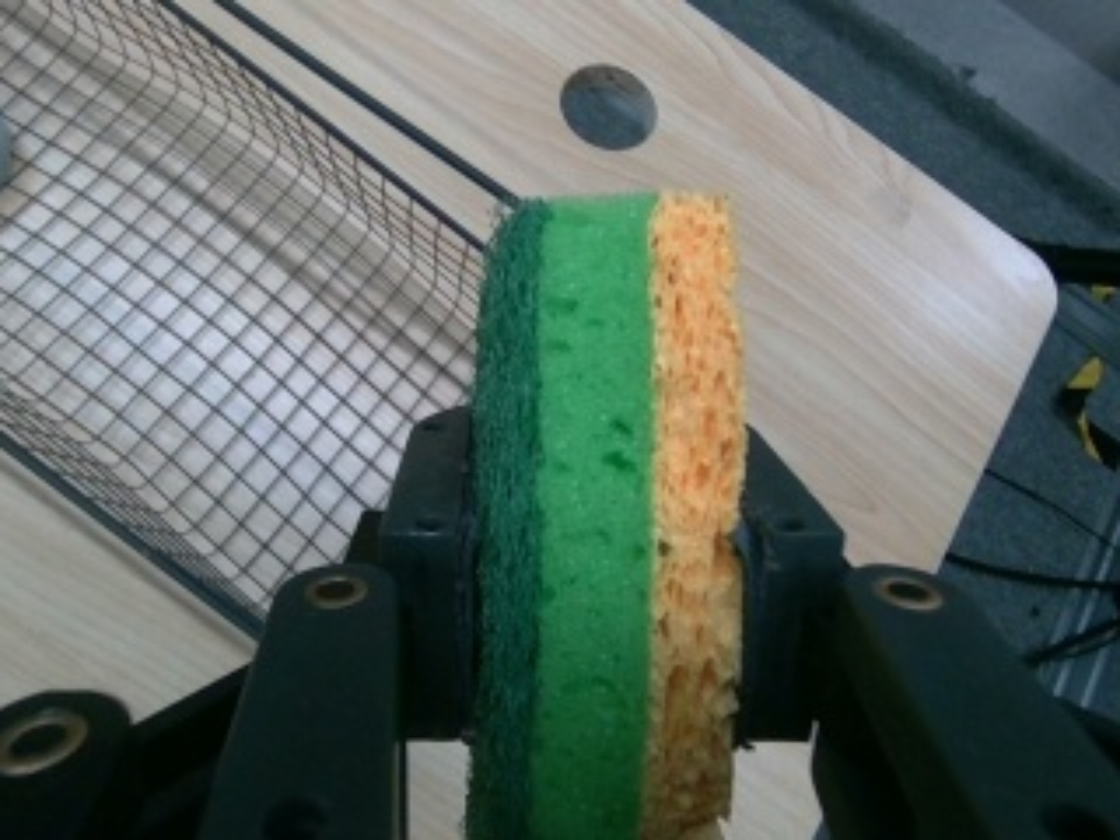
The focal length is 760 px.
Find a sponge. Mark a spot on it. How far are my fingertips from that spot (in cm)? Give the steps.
Where the fingertips would meet: pixel (573, 463), depth ≈ 11.2 cm
Sponge: pixel (610, 428), depth ≈ 7.2 cm
Forward = object depth - fingertip depth = 7.2 - 11.2 = -4.0 cm
Right of the fingertips ≈ 0.0 cm
Down from the fingertips ≈ -0.6 cm
Total distance = √(forward² + right² + down²) = √((-4.0)² + 0.0² + (-0.6)²) = 4.0 cm
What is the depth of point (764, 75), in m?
0.395
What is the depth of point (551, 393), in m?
0.073
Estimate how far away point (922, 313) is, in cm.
37.5
